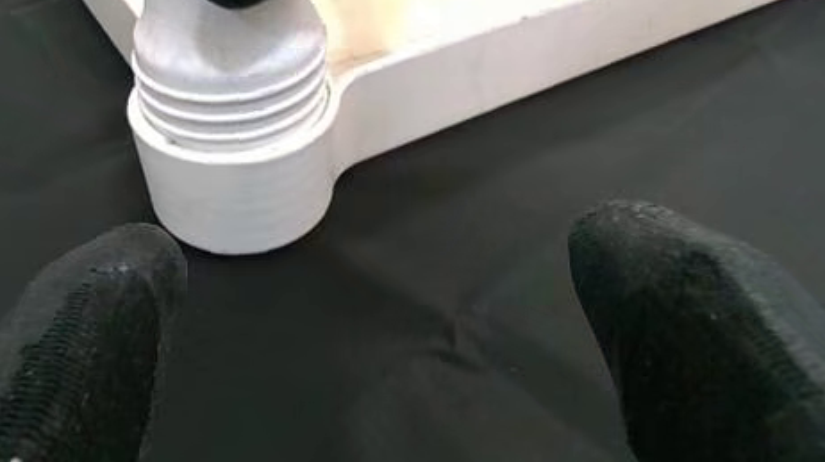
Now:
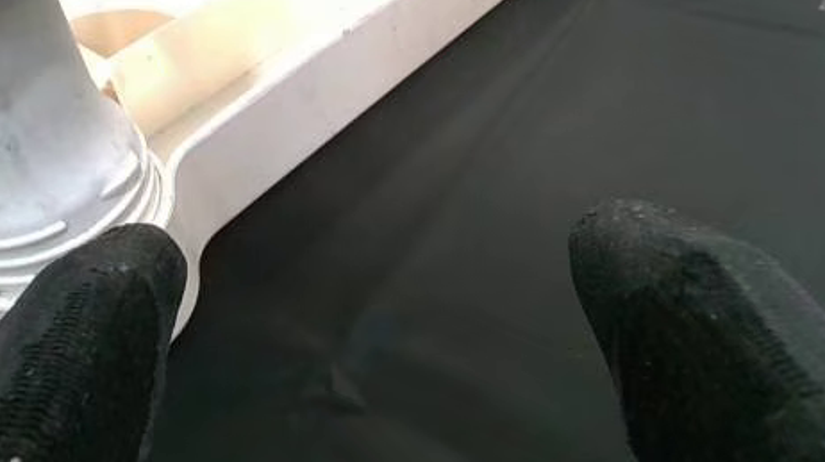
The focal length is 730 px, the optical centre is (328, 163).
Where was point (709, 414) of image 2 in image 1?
on the gripper
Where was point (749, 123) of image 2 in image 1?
out of view
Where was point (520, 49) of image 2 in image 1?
[705, 98]
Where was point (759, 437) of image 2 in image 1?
on the gripper
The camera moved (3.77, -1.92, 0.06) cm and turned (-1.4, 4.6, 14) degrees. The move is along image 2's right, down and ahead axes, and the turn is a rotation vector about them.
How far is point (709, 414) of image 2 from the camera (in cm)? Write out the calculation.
Same point in image 1: it moves with the camera, so can't triangulate
Depth ≈ 6.8 cm
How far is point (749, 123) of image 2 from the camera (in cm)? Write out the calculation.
Same point in image 1: out of view, so can't triangulate
Depth ≈ 25.1 cm
